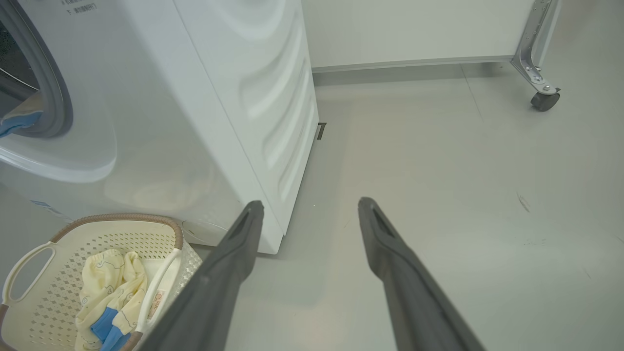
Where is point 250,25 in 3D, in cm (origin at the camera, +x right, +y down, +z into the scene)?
(-8.2, -19.9, 31.4)

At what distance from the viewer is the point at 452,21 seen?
2.274 ft

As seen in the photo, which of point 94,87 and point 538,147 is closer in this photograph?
point 94,87

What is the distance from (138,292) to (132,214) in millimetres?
150

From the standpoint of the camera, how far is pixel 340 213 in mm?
533

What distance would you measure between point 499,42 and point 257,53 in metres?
0.795

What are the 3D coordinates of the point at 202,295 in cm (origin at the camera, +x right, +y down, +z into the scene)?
(-3.0, 3.2, 6.4)

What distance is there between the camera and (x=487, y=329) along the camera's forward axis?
1.169 ft

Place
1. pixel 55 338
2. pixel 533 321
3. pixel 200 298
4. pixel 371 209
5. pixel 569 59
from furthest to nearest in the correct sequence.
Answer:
pixel 569 59, pixel 55 338, pixel 533 321, pixel 371 209, pixel 200 298

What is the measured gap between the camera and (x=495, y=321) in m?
0.362

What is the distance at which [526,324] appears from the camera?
0.351 metres

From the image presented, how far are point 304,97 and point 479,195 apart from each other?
0.445m

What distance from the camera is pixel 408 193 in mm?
544

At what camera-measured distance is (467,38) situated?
2.373 ft

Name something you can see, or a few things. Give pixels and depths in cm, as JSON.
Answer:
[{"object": "basket", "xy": [63, 243], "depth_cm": 43.7}, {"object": "white washing machine", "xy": [194, 98], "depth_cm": 23.1}, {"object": "garment", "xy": [110, 283], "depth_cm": 43.0}, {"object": "wheeled metal leg", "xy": [544, 100], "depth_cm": 63.7}]

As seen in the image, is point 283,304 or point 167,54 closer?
point 167,54

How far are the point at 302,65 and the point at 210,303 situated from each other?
0.548 meters

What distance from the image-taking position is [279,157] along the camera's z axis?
0.440 m
